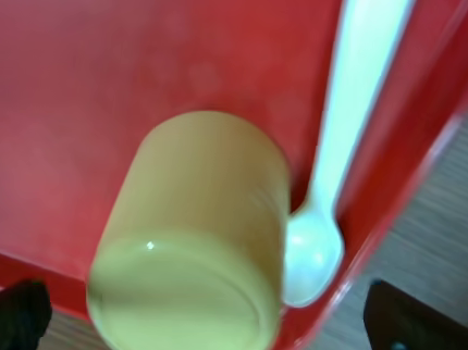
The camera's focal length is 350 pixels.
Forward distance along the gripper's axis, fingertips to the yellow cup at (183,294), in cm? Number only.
0.8
